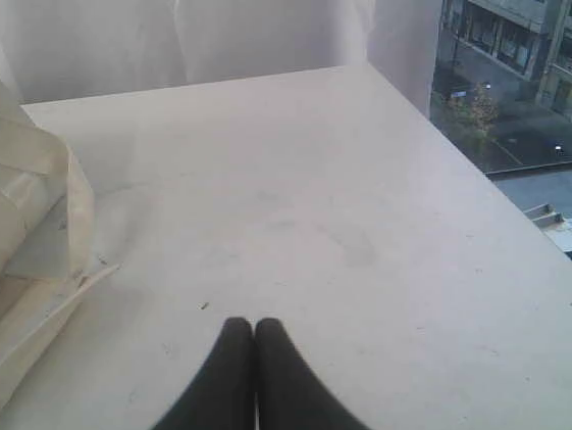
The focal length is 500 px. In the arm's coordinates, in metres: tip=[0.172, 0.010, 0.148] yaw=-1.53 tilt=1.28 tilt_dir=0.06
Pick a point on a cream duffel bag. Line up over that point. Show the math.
Cream duffel bag: at (6, 199)
Going straight down, the gripper lands: below the image
Error right in the image ≈ -0.191 m
Error up in the image ≈ 0.249 m
Image right, in the arm's axes = (cos(yaw), sin(yaw)) = (cos(-1.53), sin(-1.53)) = (0.041, -0.999)
Image up, in the arm's axes = (-sin(yaw), cos(yaw)) = (0.999, 0.041)
Move = error right × image right + error up × image up = -0.191 × (0.041, -0.999) + 0.249 × (0.999, 0.041) = (0.241, 0.201) m
Target = tip + move = (0.172, 0.010) + (0.241, 0.201) = (0.413, 0.211) m
Length of the move = √(0.241² + 0.201²) = 0.314 m
Lined up already (within 0.02 m)? 0.314 ≥ 0.02, so no
